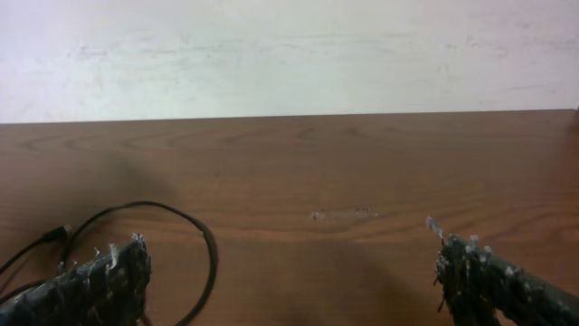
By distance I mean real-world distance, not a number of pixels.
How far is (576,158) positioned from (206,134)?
1.948 ft

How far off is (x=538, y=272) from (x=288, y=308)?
0.24 m

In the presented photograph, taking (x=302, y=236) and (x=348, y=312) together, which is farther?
(x=302, y=236)

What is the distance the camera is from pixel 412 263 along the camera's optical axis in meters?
0.29

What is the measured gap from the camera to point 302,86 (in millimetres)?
580

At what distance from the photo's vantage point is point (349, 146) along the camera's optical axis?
490mm

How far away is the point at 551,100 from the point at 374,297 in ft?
1.99

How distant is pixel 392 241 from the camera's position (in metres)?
0.31

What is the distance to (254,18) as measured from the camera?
0.52m

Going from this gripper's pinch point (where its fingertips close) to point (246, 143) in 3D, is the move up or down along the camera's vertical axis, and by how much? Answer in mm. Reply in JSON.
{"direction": "up", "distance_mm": 67}

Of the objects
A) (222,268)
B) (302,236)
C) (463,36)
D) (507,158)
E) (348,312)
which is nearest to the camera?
(348,312)

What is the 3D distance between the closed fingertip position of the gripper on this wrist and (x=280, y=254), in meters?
0.22

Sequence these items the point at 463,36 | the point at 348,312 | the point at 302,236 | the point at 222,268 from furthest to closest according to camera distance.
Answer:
the point at 463,36 → the point at 302,236 → the point at 222,268 → the point at 348,312

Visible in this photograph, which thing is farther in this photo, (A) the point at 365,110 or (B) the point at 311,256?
(A) the point at 365,110

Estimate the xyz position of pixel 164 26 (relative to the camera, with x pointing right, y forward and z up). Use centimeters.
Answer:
(-22.5, 53.4, 24.7)

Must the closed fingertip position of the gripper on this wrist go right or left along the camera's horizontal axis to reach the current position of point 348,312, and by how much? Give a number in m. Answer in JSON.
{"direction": "right", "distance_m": 0.052}

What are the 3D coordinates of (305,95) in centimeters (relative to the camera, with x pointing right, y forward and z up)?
(3.7, 59.0, 13.3)

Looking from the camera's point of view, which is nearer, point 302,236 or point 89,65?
point 302,236

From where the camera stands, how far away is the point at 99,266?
0.249 feet

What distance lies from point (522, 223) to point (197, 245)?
14.16 inches

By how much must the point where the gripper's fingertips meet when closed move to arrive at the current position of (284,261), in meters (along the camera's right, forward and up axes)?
(-0.002, 0.201, -0.065)

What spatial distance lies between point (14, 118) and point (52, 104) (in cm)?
10.2

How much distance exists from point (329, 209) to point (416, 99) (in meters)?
0.36

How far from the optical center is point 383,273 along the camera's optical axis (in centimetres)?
27.7

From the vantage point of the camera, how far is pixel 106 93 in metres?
0.60

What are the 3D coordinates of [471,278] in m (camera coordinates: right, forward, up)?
(0.050, 0.078, -0.031)

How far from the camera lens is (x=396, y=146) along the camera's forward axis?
483mm
